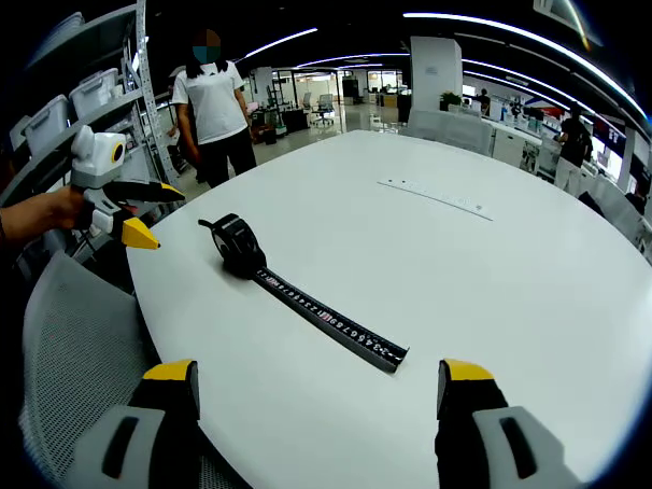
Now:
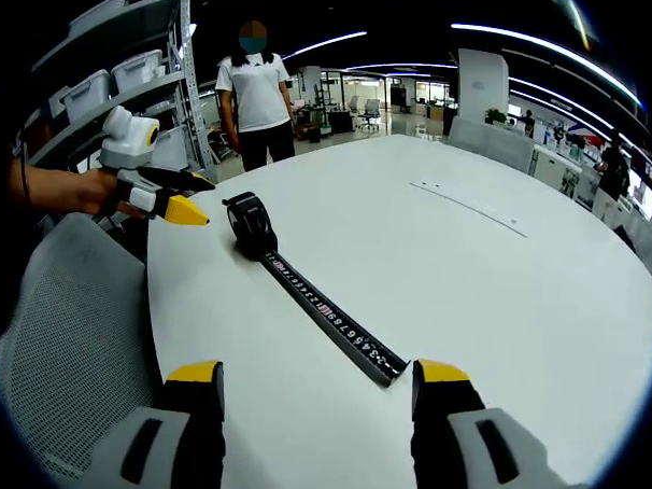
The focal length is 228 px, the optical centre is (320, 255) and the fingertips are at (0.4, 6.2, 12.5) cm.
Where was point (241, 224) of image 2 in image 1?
[230, 247]
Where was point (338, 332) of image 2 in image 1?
[342, 334]
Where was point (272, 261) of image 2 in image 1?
[265, 277]
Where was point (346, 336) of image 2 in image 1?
[350, 336]
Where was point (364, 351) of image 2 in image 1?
[368, 346]
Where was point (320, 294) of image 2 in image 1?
[317, 303]
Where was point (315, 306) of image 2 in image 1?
[316, 314]
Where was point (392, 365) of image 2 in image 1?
[395, 354]
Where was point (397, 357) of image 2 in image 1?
[397, 346]
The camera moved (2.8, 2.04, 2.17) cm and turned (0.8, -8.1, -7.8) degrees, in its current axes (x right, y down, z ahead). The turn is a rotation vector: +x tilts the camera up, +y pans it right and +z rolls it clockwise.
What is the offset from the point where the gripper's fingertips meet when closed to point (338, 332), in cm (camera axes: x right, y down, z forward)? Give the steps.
Match in image 1: (342, 334)
Lens distortion: small
Without the rotation = (342, 334) rotated by (-0.8, 8.1, 7.8) degrees = (364, 344)
Disparity in x = 364 − 338 = 26 px
Pixels from centre = 364 − 320 = 44 px
Depth = (focal length × move right − pixels from centre × move ahead) ÷ disparity = (228 × 2.8 − 44 × 2.17) ÷ 26 = (638.4 − 95.48) ÷ 26 = 542.92 ÷ 26 = 20.9 cm
Right of the camera ≈ 1.7 cm
Down from the camera ≈ 7.3 cm
Offset = (right, down, depth) − fingertips = (1.7, 7.3, 20.9) − (0.4, 6.2, 12.5) = (1.3, 1.1, 8.4) cm
Would closing now pinch that exact spot? no
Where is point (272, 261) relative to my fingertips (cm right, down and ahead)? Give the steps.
Match in image 1: (265, 277)
Lens distortion: small
Without the rotation = (265, 277) rotated by (-0.8, 8.1, 7.8) degrees = (295, 274)
Disparity in x = 295 − 272 = 23 px
Pixels from centre = 295 − 320 = -25 px
Depth = (focal length × move right − pixels from centre × move ahead) ÷ disparity = (228 × 2.8 − (-25) × 2.17) ÷ 23 = (638.4 − (-54.25)) ÷ 23 = 692.65 ÷ 23 = 30.1 cm
Right of the camera = (x − centre x) × depth ÷ focal length = (272 − 320) × 30.1 ÷ 228 = -6.3 cm
Down from the camera = (y − centre y) × depth ÷ focal length = (261 − 255) × 30.1 ÷ 228 = 0.8 cm
Offset = (right, down, depth) − fingertips = (-6.3, 0.8, 30.1) − (0.4, 6.2, 12.5) = (-6.7, -5.4, 17.6) cm
Would closing now pinch that exact spot? no
